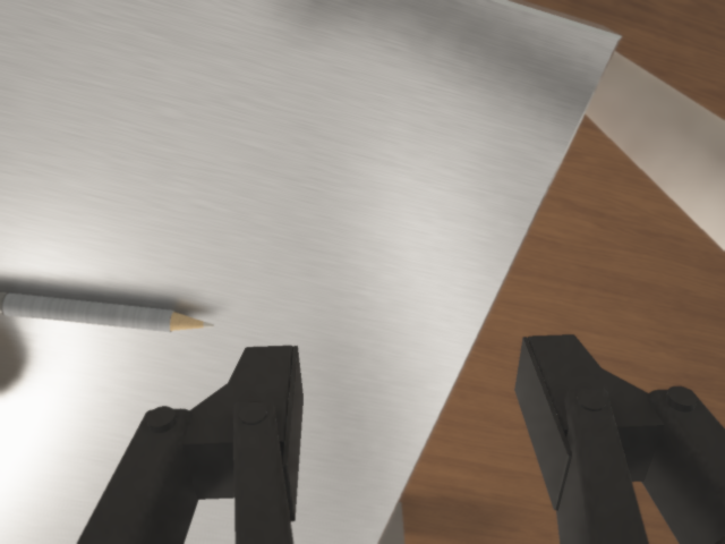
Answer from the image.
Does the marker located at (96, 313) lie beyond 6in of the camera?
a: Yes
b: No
a: Yes
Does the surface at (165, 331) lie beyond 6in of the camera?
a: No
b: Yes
b: Yes
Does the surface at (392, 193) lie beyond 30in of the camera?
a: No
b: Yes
a: No
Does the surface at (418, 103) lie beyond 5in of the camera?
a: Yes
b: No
a: Yes
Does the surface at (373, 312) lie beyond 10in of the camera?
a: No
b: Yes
b: Yes
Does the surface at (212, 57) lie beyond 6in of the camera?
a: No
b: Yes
b: Yes
